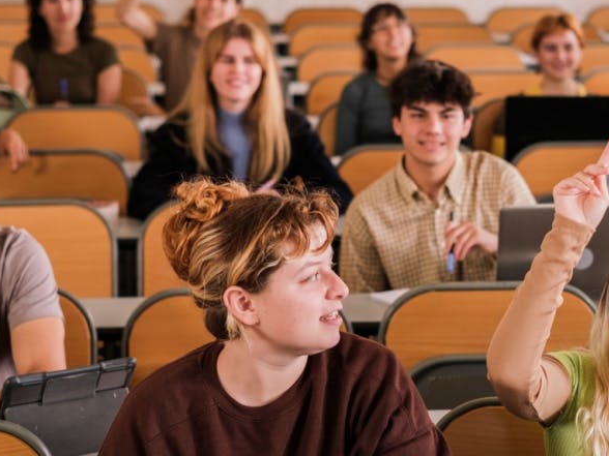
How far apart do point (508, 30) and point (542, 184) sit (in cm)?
486

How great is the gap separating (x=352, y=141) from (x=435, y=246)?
6.37 ft

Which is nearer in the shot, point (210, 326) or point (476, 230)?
point (210, 326)

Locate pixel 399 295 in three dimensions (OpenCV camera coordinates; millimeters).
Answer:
(234, 166, 3681)

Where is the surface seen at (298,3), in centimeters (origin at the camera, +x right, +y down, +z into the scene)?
(-4, -166, 1104)

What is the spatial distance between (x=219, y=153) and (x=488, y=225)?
43.9 inches

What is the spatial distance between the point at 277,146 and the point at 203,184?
2.51 meters

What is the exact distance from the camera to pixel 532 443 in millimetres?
2672

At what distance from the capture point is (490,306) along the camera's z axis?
11.1ft

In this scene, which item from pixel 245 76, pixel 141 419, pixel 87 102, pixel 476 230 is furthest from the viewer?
pixel 87 102

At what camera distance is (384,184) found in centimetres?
406

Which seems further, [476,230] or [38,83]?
[38,83]

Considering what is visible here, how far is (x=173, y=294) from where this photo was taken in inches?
134

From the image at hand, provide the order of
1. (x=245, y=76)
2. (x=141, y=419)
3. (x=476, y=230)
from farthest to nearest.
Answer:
(x=245, y=76) > (x=476, y=230) > (x=141, y=419)

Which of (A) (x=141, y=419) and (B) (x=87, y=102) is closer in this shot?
(A) (x=141, y=419)

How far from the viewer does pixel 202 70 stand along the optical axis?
4.81 metres

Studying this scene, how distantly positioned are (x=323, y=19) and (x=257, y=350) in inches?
298

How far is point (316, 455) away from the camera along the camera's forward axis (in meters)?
2.20

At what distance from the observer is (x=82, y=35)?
6.57m

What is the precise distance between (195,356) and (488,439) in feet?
2.14

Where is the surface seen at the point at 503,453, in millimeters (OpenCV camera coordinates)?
(359, 407, 2677)

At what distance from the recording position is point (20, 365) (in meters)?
3.14

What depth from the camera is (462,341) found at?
3386 millimetres
